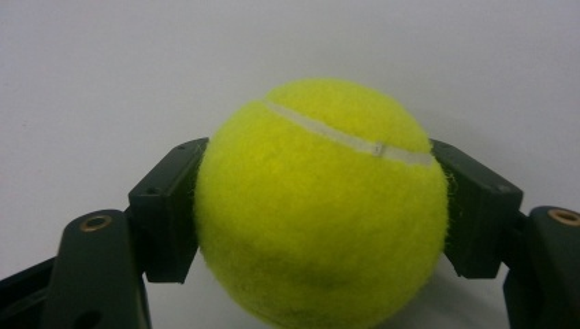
- the tennis ball at (322,206) depth estimate: 6.2 cm
- depth of pixel (297,33): 15.0 cm
- pixel (542,61) range from camera: 12.3 cm
- Distance (the tennis ball at (322,206), pixel (51,181)): 14.8 cm
